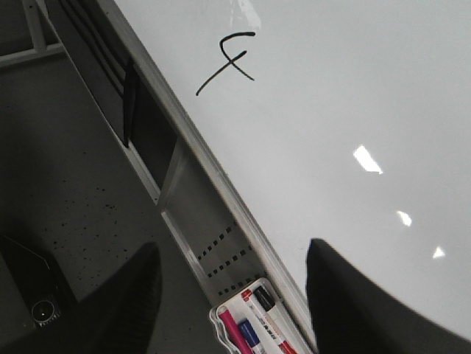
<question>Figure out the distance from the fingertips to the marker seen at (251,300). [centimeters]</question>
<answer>about 39.6 cm</answer>
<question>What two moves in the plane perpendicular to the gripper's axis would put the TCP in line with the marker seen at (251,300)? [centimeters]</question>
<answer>2.1 cm right, then 26.4 cm down</answer>
